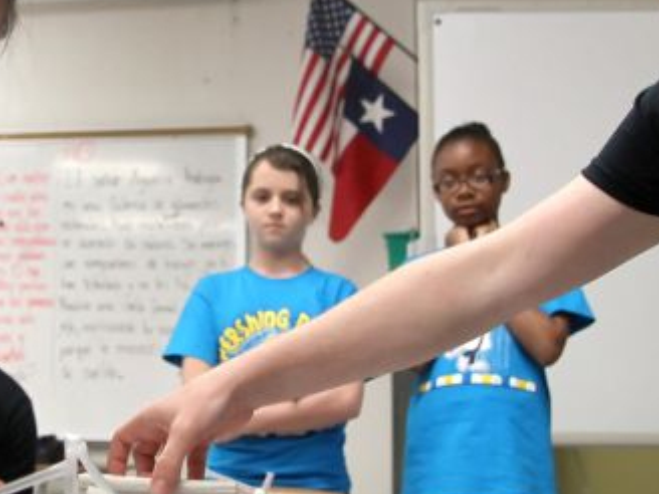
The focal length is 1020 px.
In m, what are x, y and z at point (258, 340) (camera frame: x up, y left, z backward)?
(-0.23, 0.17, -2.48)

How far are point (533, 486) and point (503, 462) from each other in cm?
10

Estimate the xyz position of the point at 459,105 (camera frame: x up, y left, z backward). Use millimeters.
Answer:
(472, -427, -3428)

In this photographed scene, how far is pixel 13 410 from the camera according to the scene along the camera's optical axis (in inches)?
87.4

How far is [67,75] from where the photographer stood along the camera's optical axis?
4.24m

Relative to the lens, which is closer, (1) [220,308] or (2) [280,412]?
(2) [280,412]

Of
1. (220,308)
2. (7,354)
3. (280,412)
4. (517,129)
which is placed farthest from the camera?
(7,354)

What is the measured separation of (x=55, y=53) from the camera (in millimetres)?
4259

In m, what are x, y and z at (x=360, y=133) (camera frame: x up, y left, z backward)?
(0.44, -0.12, -3.96)

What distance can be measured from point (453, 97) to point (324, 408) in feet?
5.06

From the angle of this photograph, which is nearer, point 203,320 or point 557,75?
point 203,320

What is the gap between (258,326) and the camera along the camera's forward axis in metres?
2.53

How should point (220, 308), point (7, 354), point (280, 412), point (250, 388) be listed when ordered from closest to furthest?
point (250, 388) → point (280, 412) → point (220, 308) → point (7, 354)

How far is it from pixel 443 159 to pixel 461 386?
1.97ft

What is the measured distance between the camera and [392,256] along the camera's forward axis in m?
3.88

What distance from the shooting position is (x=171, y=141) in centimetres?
411

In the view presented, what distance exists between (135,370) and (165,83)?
1.19m

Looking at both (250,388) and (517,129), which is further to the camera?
(517,129)

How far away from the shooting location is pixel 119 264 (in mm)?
4063

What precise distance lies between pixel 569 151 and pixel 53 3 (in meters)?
2.22

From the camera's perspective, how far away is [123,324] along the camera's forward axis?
405 centimetres

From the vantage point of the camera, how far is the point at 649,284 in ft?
11.0

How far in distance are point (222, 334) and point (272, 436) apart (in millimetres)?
313
